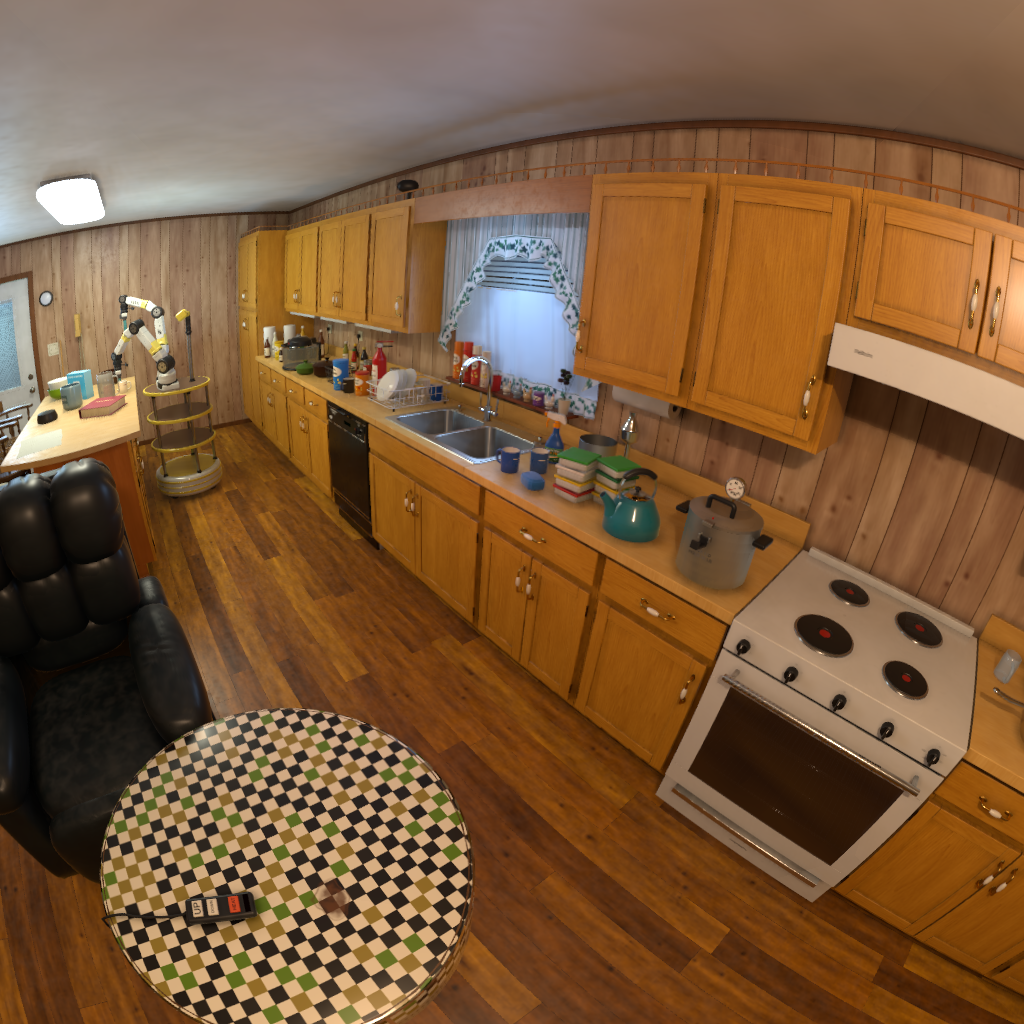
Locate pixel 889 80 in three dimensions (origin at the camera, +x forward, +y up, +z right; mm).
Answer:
(697, 1109, 970)

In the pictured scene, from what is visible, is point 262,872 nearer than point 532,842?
Yes

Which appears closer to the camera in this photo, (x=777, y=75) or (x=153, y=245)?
(x=777, y=75)

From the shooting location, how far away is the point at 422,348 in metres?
3.23

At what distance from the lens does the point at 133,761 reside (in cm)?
104.7

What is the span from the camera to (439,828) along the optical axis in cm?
93.0

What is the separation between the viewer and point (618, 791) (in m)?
1.72

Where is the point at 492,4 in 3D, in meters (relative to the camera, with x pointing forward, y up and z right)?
(0.805, 1.253, -0.048)

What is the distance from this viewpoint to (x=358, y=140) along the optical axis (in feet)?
6.90

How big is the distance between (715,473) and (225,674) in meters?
2.34

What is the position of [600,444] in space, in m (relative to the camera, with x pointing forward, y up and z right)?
(2.152, 0.291, 0.381)

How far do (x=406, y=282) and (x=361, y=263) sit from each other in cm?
62.2

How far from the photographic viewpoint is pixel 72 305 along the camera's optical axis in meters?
3.44

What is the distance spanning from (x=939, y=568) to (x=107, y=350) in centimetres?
647.1

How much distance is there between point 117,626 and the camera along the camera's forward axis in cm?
139.4

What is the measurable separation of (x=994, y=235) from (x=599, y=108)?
148.1 centimetres

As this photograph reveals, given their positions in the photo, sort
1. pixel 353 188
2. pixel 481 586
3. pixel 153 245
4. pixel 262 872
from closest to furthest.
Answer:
pixel 262 872
pixel 481 586
pixel 353 188
pixel 153 245

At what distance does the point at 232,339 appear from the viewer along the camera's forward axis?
483.9cm

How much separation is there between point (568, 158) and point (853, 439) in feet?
5.74

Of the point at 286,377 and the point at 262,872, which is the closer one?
the point at 262,872

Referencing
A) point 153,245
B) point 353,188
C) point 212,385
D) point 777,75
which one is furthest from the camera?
point 212,385

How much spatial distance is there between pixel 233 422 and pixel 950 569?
6276 millimetres

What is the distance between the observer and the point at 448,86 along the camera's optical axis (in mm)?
1398
